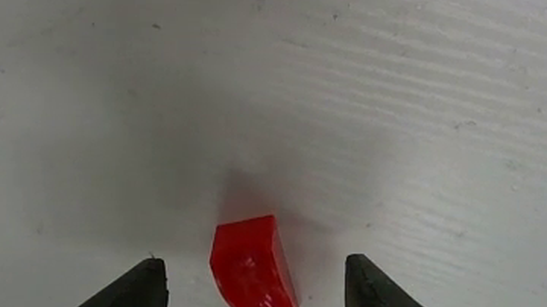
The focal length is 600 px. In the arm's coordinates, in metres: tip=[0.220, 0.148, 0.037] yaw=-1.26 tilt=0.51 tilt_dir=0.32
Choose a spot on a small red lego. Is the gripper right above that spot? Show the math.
Small red lego: at (254, 274)
Where the gripper would land: (255, 264)
Offset right in the image ≈ -0.001 m
Offset up in the image ≈ -0.003 m
Image right, in the arm's axes = (cos(yaw), sin(yaw)) = (cos(-1.26), sin(-1.26)) = (0.306, -0.952)
Image up, in the arm's axes = (-sin(yaw), cos(yaw)) = (0.952, 0.306)
Move = offset right * image right + offset up * image up = -0.001 * (0.306, -0.952) + (-0.003) * (0.952, 0.306) = (-0.003, 0.000) m
New position = tip + move = (0.220, 0.148) + (-0.003, 0.000) = (0.217, 0.148) m
Distance to move = sqrt((-0.003)^2 + 0.000^2) = 0.003 m
Lined up (within 0.02 m)? 0.003 < 0.02, so yes
